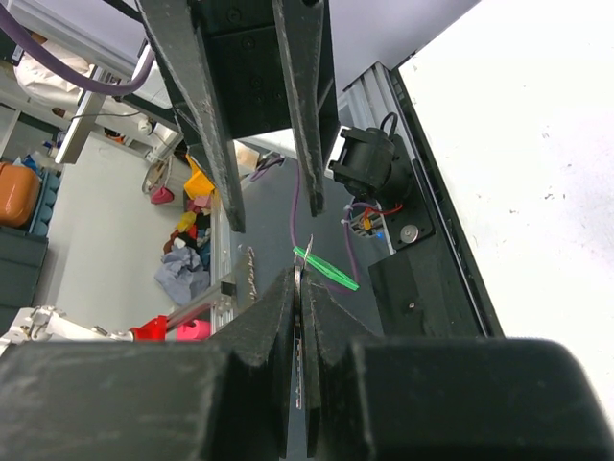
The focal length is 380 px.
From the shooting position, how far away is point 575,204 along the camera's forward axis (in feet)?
1.40

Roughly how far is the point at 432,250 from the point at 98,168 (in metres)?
2.79

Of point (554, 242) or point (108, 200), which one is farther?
point (108, 200)

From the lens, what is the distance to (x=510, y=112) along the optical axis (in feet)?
1.69

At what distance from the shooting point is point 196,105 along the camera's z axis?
0.457 ft

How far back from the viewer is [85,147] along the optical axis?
2.73 m

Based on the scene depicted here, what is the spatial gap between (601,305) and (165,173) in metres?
2.80

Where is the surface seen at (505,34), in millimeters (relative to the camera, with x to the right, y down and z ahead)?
(299, -291, 558)

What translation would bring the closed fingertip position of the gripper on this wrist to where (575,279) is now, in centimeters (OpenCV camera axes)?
(29.5, 3.5, 25.5)

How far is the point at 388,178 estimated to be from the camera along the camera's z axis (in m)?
0.54

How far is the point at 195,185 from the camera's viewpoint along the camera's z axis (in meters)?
1.06

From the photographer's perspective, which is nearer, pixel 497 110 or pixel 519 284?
pixel 519 284

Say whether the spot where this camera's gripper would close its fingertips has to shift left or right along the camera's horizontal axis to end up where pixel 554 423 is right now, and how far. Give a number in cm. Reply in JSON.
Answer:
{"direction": "right", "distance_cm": 2.3}

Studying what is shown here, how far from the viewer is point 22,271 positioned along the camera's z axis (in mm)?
1935

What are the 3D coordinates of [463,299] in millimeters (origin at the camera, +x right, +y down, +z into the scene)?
(204, 90, 484)

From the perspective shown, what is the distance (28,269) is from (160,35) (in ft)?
7.58

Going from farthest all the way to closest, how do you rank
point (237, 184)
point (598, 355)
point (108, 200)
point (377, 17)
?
point (108, 200) > point (377, 17) > point (598, 355) > point (237, 184)

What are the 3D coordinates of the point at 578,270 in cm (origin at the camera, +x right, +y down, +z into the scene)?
(29.6, 4.5, 40.5)

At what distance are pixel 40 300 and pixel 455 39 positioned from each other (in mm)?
2300

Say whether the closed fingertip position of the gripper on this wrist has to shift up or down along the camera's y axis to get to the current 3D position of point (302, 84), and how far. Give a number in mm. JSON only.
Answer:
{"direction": "up", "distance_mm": 73}

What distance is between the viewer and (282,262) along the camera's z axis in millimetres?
769

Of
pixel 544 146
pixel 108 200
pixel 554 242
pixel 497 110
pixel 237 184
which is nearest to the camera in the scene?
pixel 237 184

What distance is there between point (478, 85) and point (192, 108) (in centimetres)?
55.0

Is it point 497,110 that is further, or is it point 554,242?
point 497,110

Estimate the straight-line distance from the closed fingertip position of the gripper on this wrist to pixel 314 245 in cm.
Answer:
56.9

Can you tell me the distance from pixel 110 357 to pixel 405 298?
54.1 cm

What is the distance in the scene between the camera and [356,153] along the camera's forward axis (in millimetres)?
506
